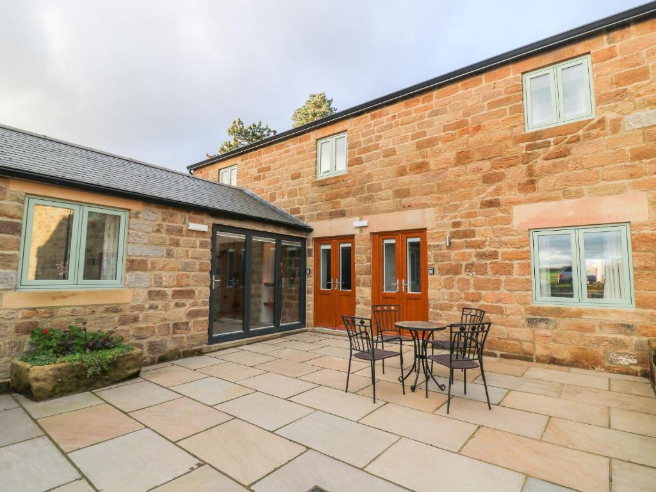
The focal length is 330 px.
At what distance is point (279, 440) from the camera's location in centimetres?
241

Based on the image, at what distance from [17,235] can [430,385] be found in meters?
4.87

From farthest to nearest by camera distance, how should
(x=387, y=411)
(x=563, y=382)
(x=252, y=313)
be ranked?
(x=252, y=313) → (x=563, y=382) → (x=387, y=411)

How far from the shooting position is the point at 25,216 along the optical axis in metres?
3.63

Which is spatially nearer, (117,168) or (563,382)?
(563,382)

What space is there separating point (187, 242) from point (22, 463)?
11.0 feet

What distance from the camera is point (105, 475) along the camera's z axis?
77.5 inches

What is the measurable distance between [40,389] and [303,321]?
483 centimetres

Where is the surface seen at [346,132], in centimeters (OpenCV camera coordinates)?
(42, -251, 723)

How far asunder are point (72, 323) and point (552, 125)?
6.95m

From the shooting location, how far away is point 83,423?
105 inches

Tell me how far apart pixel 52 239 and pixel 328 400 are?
12.0 ft

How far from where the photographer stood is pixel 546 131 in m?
4.82

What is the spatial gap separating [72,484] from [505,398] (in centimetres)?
359

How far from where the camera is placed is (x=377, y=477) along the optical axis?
1951 millimetres

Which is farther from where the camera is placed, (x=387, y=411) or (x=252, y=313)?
(x=252, y=313)

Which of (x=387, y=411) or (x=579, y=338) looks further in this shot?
(x=579, y=338)

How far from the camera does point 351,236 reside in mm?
6953

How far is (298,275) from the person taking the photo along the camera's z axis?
7422mm

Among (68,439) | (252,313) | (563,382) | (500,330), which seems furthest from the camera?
(252,313)

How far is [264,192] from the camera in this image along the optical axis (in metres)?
8.65

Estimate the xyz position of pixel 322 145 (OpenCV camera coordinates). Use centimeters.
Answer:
(-13, -236, 768)

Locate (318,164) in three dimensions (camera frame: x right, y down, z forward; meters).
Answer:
(-0.22, -1.92, 7.65)
